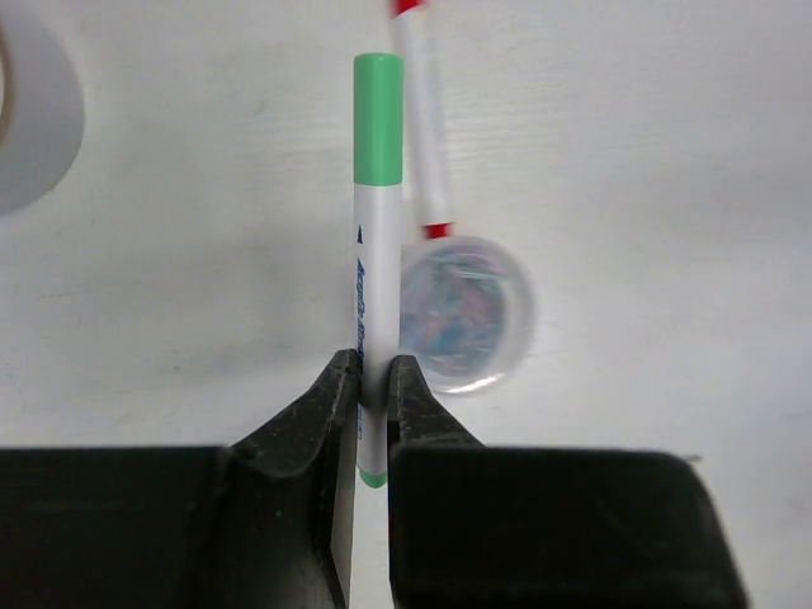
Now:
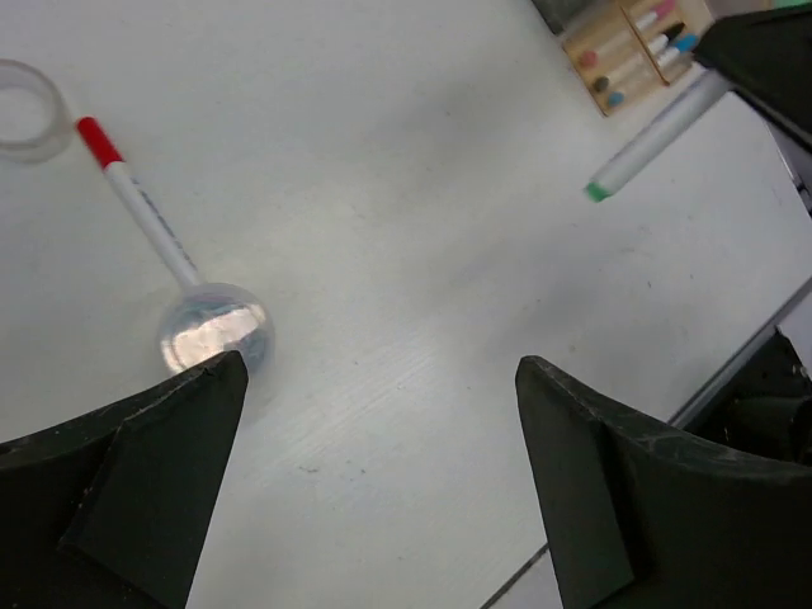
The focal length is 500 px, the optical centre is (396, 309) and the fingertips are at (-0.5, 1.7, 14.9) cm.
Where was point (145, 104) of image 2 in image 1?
out of view
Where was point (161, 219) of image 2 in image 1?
[438, 112]
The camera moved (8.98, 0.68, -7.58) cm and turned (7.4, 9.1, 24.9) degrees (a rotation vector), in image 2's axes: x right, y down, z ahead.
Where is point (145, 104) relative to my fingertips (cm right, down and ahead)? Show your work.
Match in image 1: out of view, so can't triangulate
Estimated depth ≈ 30.4 cm
Right of the camera ≈ -15.5 cm
Down from the camera ≈ -12.6 cm
From the fingertips = (right, down, depth) − fingertips = (-15.5, -12.6, 30.4) − (-0.5, 1.7, 14.9) = (-15.0, -14.3, 15.5) cm
Would the fingertips close on that exact spot? no
